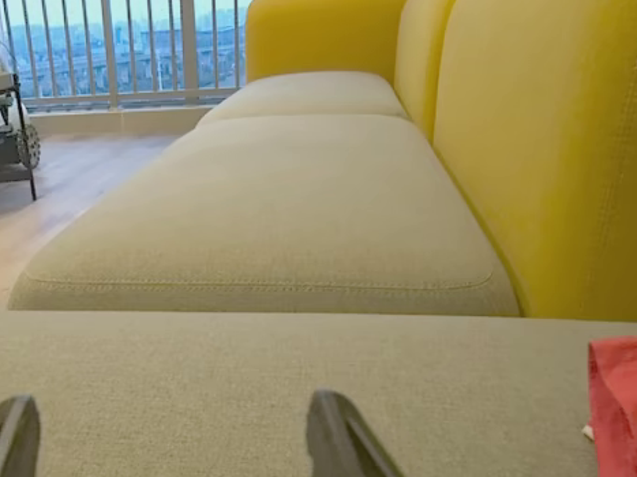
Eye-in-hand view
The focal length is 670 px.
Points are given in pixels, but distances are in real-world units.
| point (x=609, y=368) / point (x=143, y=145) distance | 3.46 m |
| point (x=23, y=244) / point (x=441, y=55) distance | 1.24 m |
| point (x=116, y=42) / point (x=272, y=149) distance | 3.23 m |
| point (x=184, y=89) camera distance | 4.16 m |
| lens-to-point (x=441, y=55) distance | 1.68 m |
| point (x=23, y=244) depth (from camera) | 1.94 m |
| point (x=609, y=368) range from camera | 0.33 m |
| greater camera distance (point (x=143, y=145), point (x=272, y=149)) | Point (x=143, y=145) |
